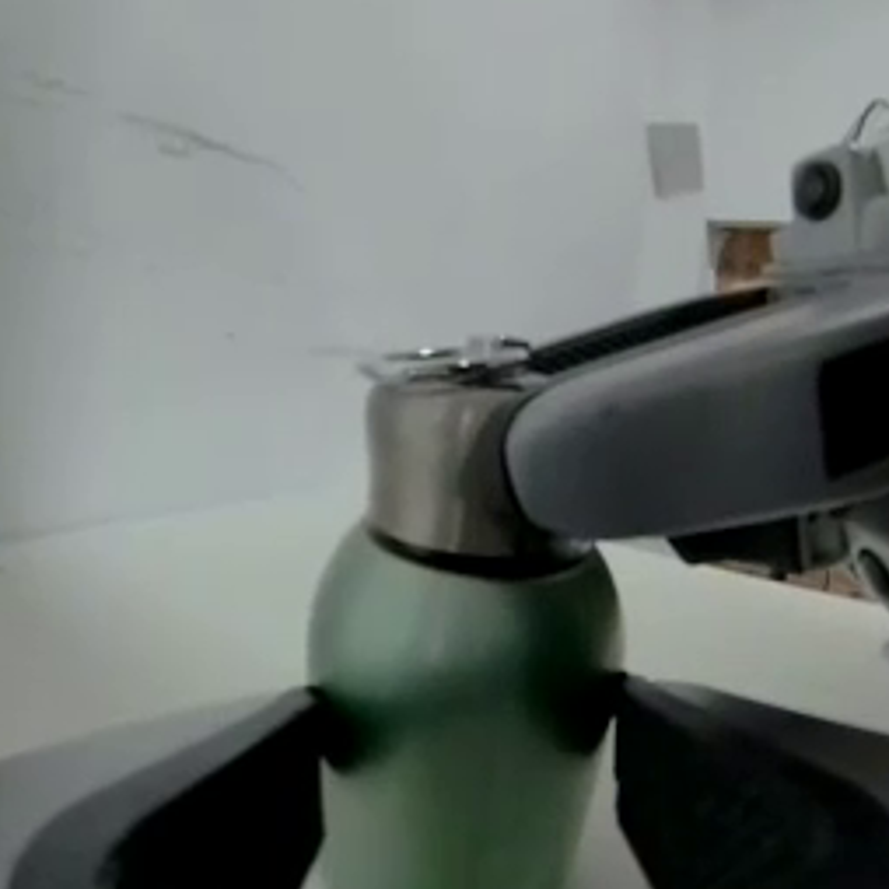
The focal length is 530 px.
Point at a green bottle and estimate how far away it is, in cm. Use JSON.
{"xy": [463, 635], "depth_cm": 9.4}
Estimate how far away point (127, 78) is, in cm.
28.8
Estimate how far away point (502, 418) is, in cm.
9.6
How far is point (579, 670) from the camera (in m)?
0.099
